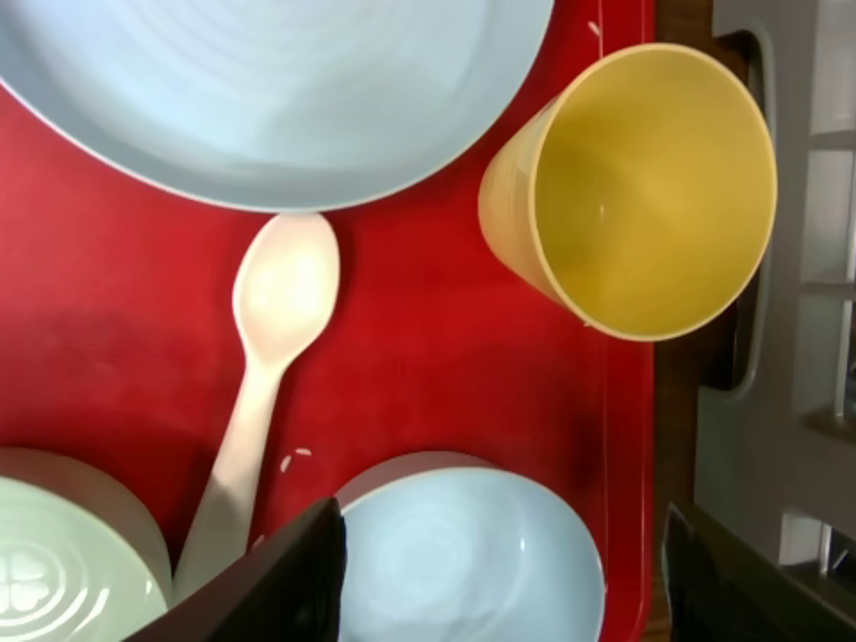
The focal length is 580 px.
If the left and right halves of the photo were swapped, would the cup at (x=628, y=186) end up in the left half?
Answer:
yes
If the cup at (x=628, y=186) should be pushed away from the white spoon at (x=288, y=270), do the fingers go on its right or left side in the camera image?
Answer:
left
